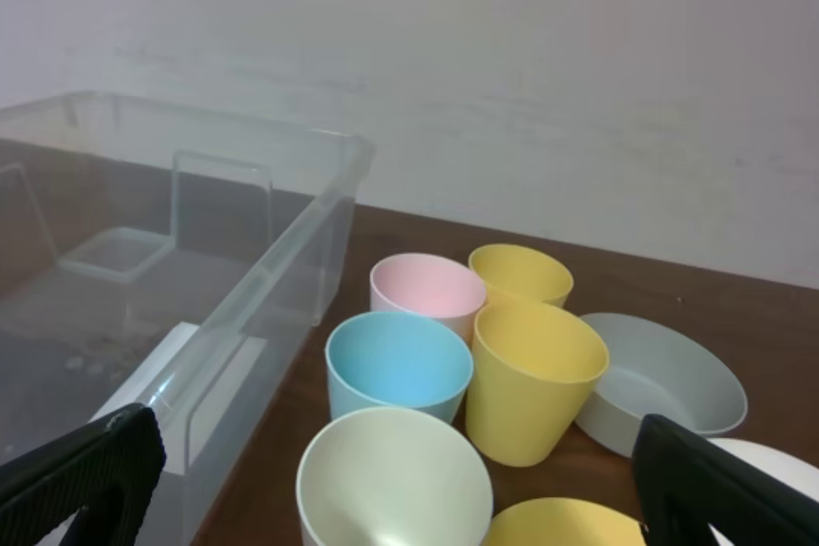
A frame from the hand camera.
Q: From the camera's view, which side of the light blue cup at <399, 358> faces away from the yellow cup at <538, 349>, right or left, so a sideways reach there won't hit the yellow cup at <538, 349>?
A: left
Q: Seen from the camera, in which direction would pushing the light blue cup at <399, 358> sideways never bring it nearer to the yellow cup at <538, 349>: left or right?
A: left
